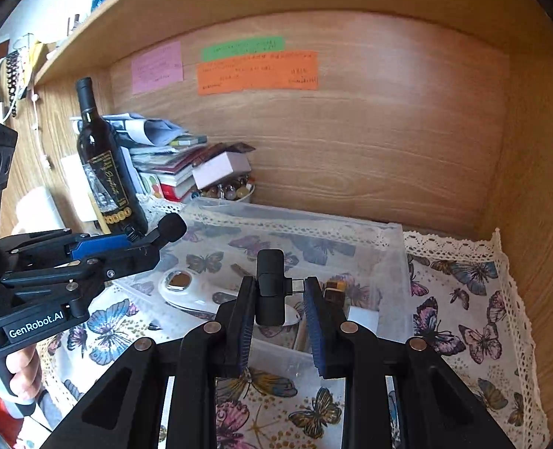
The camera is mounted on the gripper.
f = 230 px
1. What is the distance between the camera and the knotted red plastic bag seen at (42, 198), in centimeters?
I can't spot any knotted red plastic bag.
